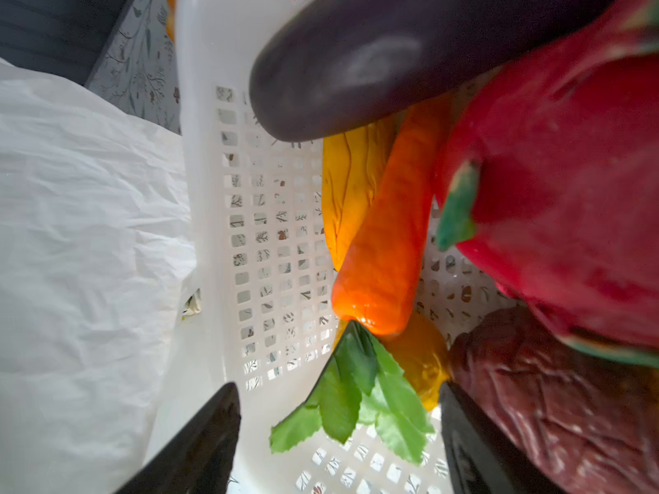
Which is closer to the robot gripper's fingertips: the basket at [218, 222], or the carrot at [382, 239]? The carrot.
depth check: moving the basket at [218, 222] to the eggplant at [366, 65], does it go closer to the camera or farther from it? Closer.
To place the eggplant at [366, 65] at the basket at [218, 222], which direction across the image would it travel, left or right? Left.
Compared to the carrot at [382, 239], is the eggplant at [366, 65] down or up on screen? Up.
